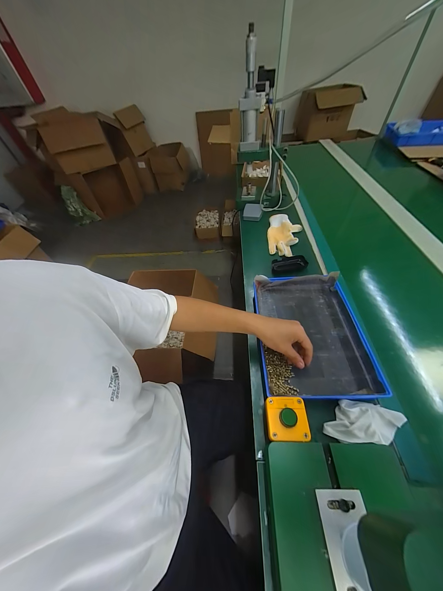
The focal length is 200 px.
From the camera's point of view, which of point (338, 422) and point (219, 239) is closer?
point (338, 422)

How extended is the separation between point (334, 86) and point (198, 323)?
2.785 m

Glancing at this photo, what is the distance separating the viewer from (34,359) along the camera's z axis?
0.587 feet

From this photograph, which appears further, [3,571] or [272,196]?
[272,196]

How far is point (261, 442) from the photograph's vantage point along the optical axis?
0.376m

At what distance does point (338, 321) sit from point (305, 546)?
41.5 cm

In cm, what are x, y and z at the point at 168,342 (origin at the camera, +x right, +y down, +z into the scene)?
(-33.8, 29.5, 125.8)

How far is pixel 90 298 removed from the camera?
245 millimetres

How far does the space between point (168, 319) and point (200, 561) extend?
1.860 feet

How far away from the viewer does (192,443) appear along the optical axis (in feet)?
1.631

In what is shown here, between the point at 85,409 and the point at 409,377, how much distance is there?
609 millimetres

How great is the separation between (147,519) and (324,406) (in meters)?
0.357

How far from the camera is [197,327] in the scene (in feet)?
1.500

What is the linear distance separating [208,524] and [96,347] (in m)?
0.620

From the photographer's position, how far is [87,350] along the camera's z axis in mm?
228

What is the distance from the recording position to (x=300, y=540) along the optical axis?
262 millimetres

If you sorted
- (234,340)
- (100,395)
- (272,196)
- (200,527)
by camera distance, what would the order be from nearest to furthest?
(100,395) → (200,527) → (272,196) → (234,340)

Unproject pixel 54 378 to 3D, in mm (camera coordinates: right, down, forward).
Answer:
(-159, 79, 190)

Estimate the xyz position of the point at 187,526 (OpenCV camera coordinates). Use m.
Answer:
(-0.089, 0.609, 0.525)

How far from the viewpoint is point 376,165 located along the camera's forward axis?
1335 mm

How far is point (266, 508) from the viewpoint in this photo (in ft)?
1.064

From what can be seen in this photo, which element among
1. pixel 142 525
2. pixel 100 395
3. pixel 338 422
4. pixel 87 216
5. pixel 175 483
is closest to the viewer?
pixel 100 395

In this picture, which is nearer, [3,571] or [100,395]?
[3,571]
